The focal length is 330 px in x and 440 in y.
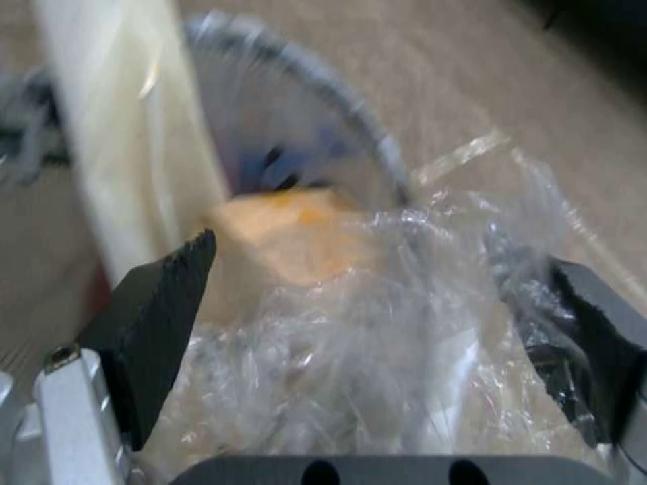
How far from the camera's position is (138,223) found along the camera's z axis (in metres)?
0.176

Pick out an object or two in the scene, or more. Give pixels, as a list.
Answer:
- tan bag (289, 243)

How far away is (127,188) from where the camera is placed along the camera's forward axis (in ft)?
0.552
